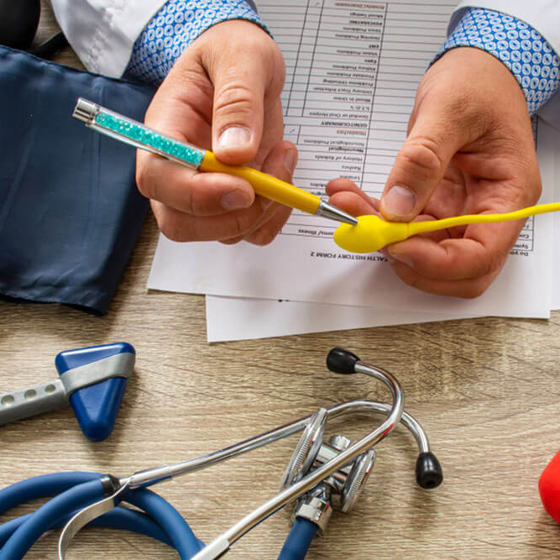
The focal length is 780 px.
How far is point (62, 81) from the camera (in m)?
0.435
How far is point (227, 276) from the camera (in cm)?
42.7
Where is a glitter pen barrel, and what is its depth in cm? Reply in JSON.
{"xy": [203, 160], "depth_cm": 36.1}
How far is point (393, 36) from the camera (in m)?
0.496
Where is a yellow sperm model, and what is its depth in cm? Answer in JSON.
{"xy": [402, 230], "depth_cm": 38.8}
